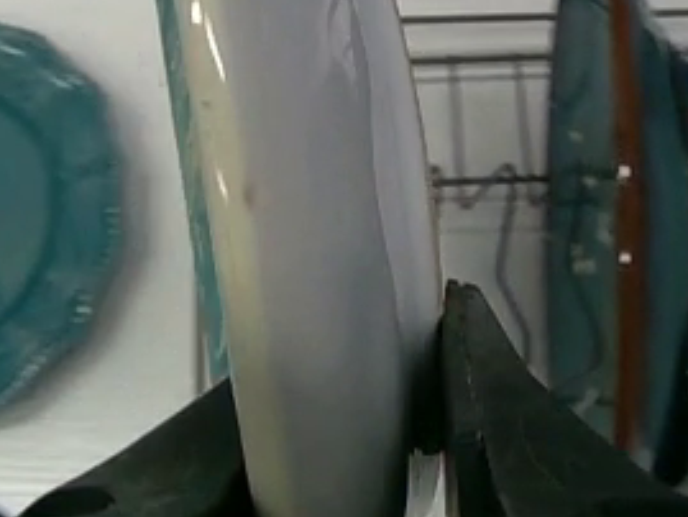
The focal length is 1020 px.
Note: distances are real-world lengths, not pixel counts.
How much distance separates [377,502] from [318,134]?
0.04m

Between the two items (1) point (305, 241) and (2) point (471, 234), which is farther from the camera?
(2) point (471, 234)

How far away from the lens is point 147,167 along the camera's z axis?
484 millimetres

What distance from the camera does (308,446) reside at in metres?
0.09

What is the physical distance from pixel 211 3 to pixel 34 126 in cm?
42.0

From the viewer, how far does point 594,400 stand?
28.2 cm

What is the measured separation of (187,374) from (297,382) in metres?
0.37

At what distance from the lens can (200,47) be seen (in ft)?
0.28

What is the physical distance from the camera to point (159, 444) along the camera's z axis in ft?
0.30

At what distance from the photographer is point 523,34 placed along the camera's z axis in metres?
0.49

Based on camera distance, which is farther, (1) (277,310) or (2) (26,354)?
(2) (26,354)

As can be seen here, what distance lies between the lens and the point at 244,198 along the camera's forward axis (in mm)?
86

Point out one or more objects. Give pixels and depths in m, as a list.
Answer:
- red floral plate (272, 67): 0.089 m

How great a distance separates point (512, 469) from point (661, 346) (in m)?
0.19

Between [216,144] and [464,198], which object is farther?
[464,198]

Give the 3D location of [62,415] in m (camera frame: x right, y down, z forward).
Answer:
(-0.120, 0.067, 0.453)

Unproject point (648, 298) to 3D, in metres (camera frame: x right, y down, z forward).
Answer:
(0.076, 0.010, 0.250)

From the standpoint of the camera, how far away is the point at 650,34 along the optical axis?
263 mm
